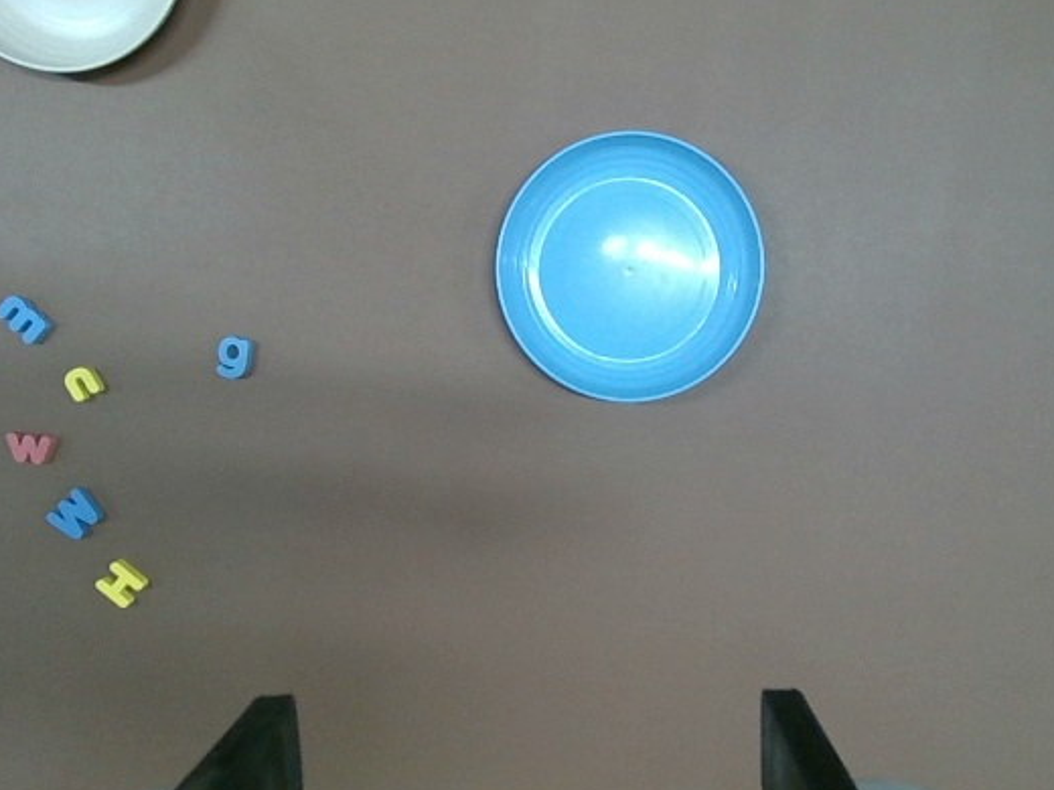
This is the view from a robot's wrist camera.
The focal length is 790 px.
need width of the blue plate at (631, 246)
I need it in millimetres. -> roughly 196 mm
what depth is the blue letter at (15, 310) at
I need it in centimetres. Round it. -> Depth: 61 cm.
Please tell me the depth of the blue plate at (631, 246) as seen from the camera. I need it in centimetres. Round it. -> Around 59 cm.
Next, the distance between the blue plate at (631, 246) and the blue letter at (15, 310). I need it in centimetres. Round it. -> Roughly 49 cm.
